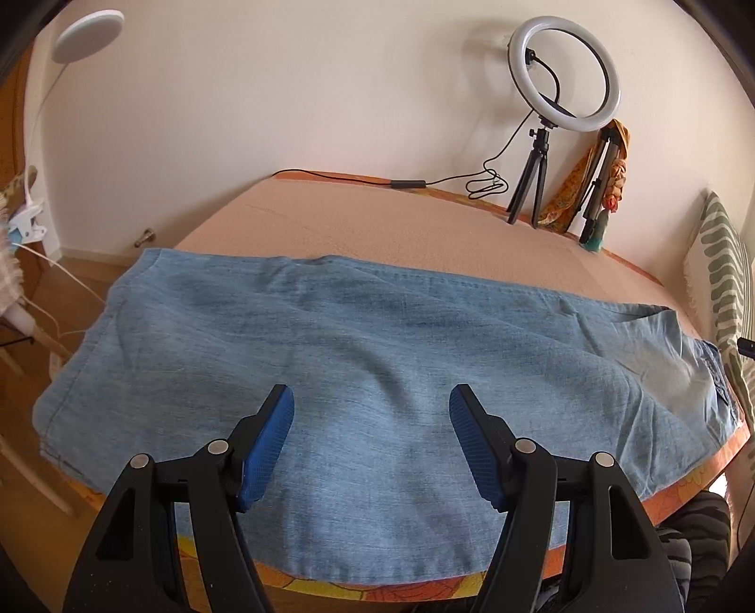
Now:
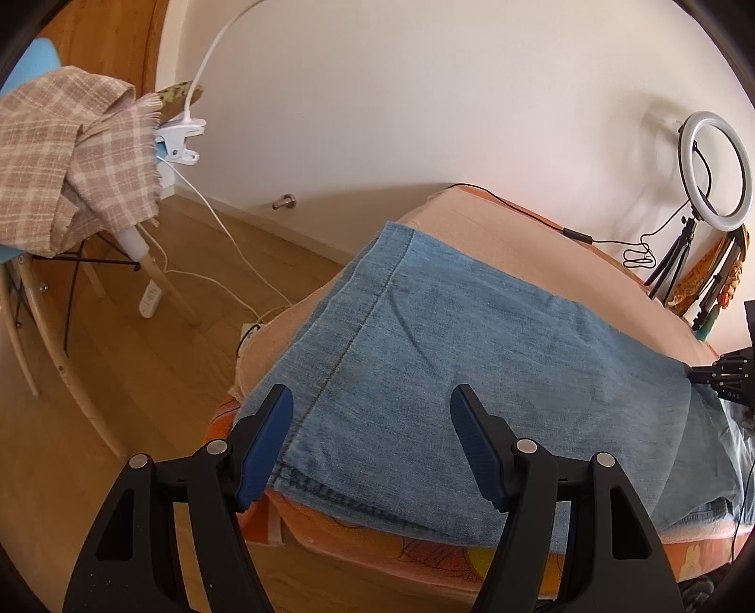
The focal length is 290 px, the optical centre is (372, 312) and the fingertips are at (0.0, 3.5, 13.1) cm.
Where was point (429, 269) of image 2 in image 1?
[159, 282]
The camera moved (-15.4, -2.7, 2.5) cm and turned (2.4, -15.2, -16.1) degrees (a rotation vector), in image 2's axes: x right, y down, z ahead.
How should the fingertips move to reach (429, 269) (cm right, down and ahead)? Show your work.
Same point in image 1: (159, 282)
Lens distortion: too large to triangulate
Depth by eye ≈ 23.9 cm
Right of the camera = (x − centre x) × depth / focal length = (429 − 372) × 23.9 / 290 = 4.7 cm
Down from the camera = (y − centre y) × depth / focal length = (269 − 312) × 23.9 / 290 = -3.5 cm
Offset = (right, down, depth) − fingertips = (4.7, -3.5, 23.9) − (0.0, 3.5, 13.1) = (4.7, -7.0, 10.8) cm
Would the fingertips close on that exact spot? no
